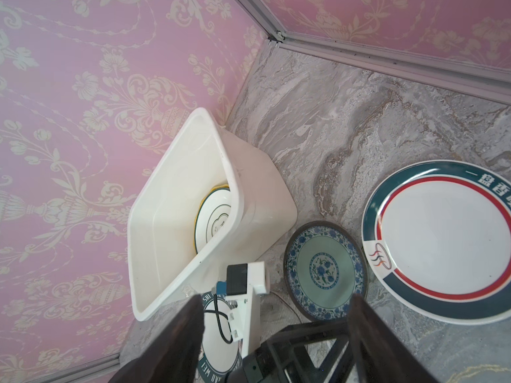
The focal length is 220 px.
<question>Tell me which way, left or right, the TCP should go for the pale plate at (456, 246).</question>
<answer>Right</answer>
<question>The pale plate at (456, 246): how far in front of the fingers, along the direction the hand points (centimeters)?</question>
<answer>15.1 cm</answer>
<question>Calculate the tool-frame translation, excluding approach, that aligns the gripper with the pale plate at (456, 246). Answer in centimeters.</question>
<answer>Right by 22.4 cm / down by 10.1 cm</answer>
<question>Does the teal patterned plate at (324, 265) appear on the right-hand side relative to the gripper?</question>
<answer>Yes</answer>
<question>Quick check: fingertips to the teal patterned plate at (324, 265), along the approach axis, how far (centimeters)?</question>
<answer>21.6 cm</answer>
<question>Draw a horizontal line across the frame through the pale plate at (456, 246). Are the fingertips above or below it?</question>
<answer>Below</answer>
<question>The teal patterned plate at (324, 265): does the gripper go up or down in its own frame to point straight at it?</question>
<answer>Down</answer>
